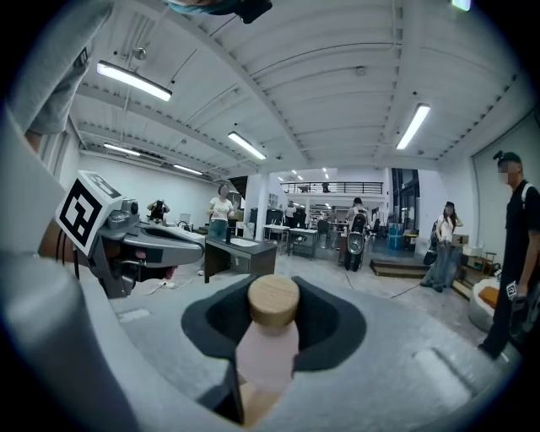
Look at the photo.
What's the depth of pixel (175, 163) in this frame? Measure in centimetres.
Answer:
Roughly 419.2 centimetres.
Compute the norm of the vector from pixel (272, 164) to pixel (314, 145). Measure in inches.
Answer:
I get 70.4 inches.
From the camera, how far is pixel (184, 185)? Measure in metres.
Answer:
Depth: 4.967 metres.
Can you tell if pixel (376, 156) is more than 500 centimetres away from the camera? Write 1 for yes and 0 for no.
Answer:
0
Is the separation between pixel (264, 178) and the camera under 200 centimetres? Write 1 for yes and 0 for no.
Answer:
0
